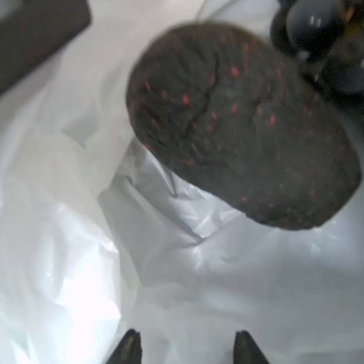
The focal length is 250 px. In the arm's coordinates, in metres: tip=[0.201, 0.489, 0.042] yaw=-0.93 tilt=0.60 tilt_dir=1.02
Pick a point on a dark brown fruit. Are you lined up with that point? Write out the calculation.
Dark brown fruit: pixel (241, 127)
Spot straight below the gripper: (200, 313)
Error right in the image ≈ 0.023 m
Error up in the image ≈ 0.065 m
Image right, in the arm's axes = (cos(yaw), sin(yaw)) = (cos(-0.93), sin(-0.93)) = (0.598, -0.802)
Image up, in the arm's axes = (-sin(yaw), cos(yaw)) = (0.802, 0.598)
Move = error right × image right + error up × image up = 0.023 × (0.598, -0.802) + 0.065 × (0.802, 0.598) = (0.066, 0.020) m
New position = tip + move = (0.201, 0.489) + (0.066, 0.020) = (0.267, 0.509) m
Distance to move = √(0.066² + 0.020²) = 0.069 m
Lined up (within 0.02 m)? 0.069 ≥ 0.02, so no
